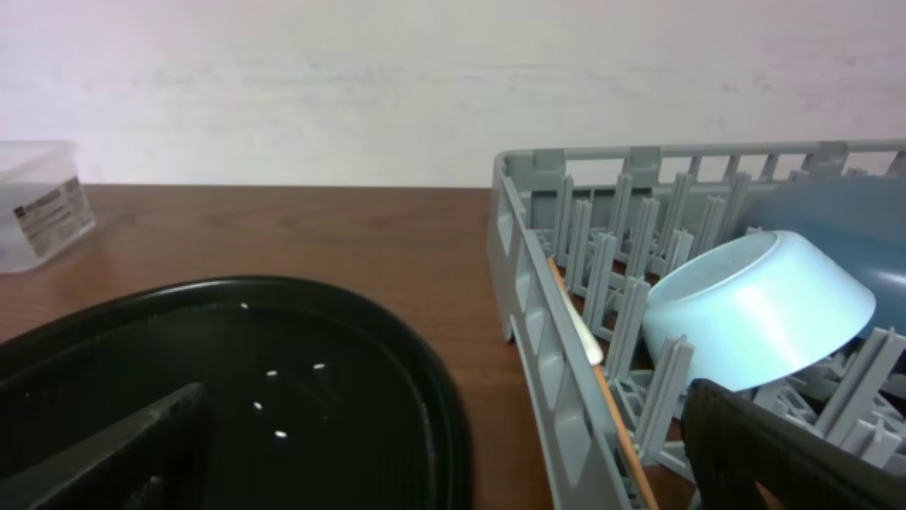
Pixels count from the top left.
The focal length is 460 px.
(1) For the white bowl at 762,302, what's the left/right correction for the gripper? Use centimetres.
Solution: Right 15.3 cm
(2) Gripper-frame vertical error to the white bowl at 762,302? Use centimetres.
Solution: Down 4.4 cm
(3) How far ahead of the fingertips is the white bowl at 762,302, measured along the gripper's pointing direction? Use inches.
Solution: 4.8 in
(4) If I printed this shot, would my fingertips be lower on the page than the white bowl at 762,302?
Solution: Yes
